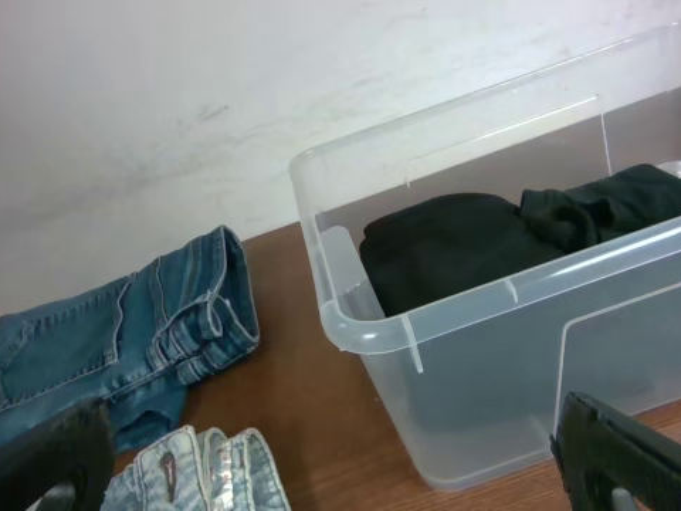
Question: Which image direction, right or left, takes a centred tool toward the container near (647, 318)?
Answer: right

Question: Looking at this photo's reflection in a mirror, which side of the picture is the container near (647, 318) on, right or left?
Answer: left

